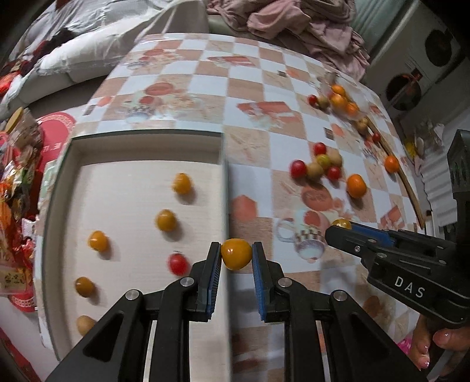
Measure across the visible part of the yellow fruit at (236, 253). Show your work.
True size ≈ 2.1 cm
Edges: (236, 238), (236, 270)
Size in pixels = 270 − 238 = 32 px
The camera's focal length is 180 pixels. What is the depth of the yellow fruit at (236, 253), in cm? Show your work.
Depth = focal length × true size ÷ size in pixels = 180 × 2.1 ÷ 32 = 11.8 cm
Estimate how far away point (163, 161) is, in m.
0.203
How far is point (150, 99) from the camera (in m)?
0.235
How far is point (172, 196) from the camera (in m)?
0.190
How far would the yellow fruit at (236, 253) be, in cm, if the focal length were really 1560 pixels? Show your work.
Depth = focal length × true size ÷ size in pixels = 1560 × 2.1 ÷ 32 = 102.4 cm
